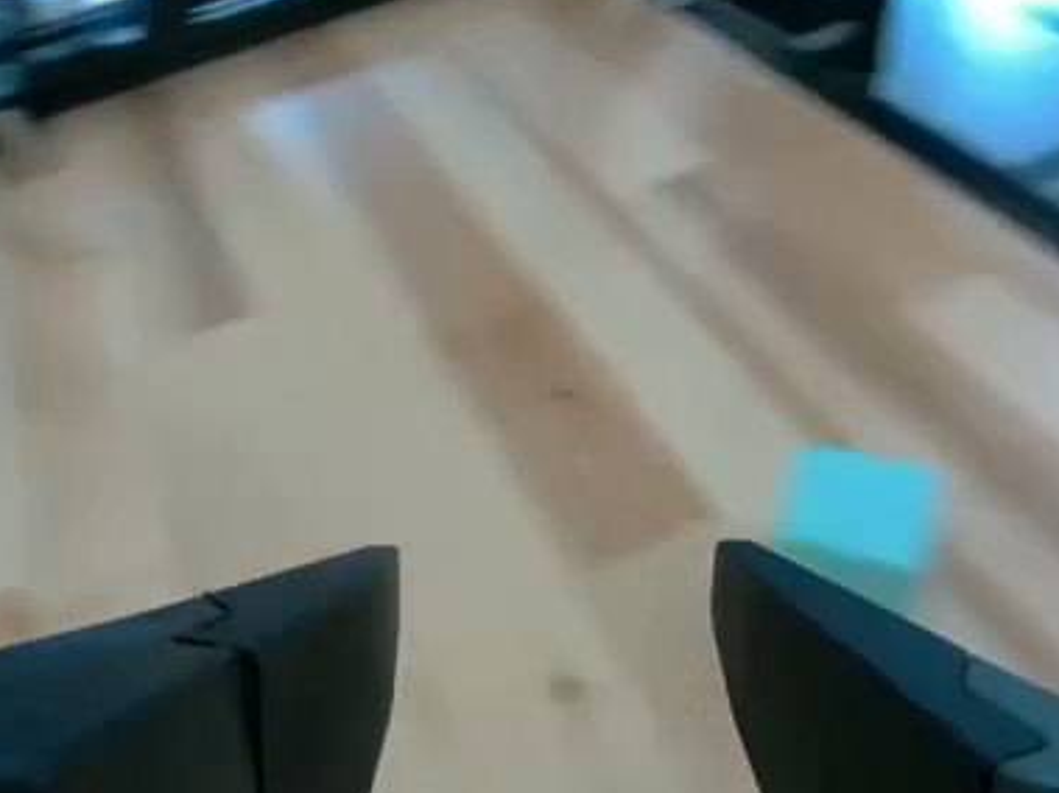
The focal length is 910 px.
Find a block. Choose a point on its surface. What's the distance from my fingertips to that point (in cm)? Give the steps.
Where the fingertips would meet: pixel (553, 587), depth ~ 11.0 cm
Block: pixel (862, 506), depth ~ 18.7 cm
Ahead = object depth - fingertip depth = 18.7 - 11.0 = 7.7 cm
Right of the fingertips ~ 7.1 cm
Down from the fingertips ~ -0.3 cm
Distance = sqrt(ahead**2 + right**2 + down**2) = sqrt(7.7**2 + 7.1**2 + (-0.3)**2) = 10.5 cm
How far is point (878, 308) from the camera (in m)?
0.271
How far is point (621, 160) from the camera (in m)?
0.345
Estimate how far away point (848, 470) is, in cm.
19.4
